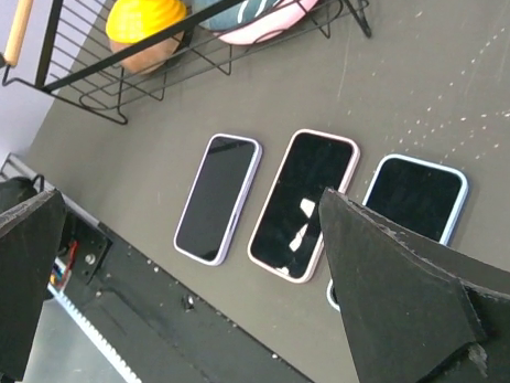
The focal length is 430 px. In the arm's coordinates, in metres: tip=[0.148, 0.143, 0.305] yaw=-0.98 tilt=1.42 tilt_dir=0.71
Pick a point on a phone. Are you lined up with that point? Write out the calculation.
Phone: at (321, 160)
Going straight down, the gripper lands at: (406, 302)
Error right in the image ≈ -0.051 m
Error up in the image ≈ 0.141 m
Image right, in the arm's axes = (cos(yaw), sin(yaw)) = (cos(-0.98), sin(-0.98)) = (0.557, -0.830)
Image up, in the arm's axes = (-sin(yaw), cos(yaw)) = (0.830, 0.557)
Move = error right · image right + error up · image up = -0.051 · (0.557, -0.830) + 0.141 · (0.830, 0.557) = (0.089, 0.121) m
New position = tip + move = (0.148, 0.143) + (0.089, 0.121) = (0.237, 0.264) m
Length of the move = √(0.089² + 0.121²) = 0.150 m
Lined up (within 0.02 m)? 0.150 ≥ 0.02, so no
